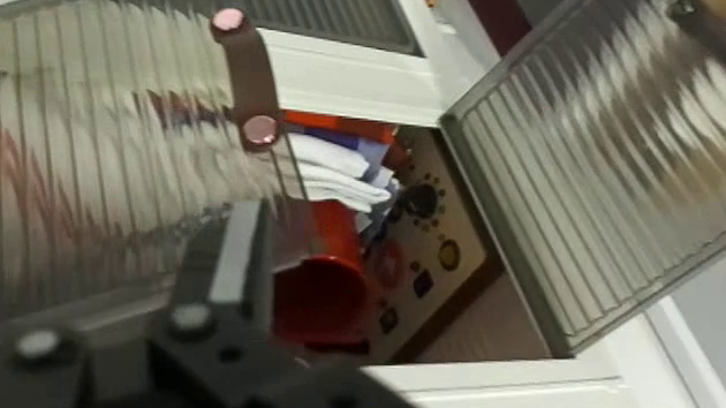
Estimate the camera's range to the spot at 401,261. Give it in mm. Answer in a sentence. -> It's 664mm away.
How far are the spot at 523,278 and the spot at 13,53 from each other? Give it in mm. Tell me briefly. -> ~344mm
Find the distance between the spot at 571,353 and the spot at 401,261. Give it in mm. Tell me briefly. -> Close to 171mm.
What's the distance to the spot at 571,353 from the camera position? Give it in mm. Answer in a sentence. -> The camera is 533mm from the spot at 571,353.
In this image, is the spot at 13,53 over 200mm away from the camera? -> yes
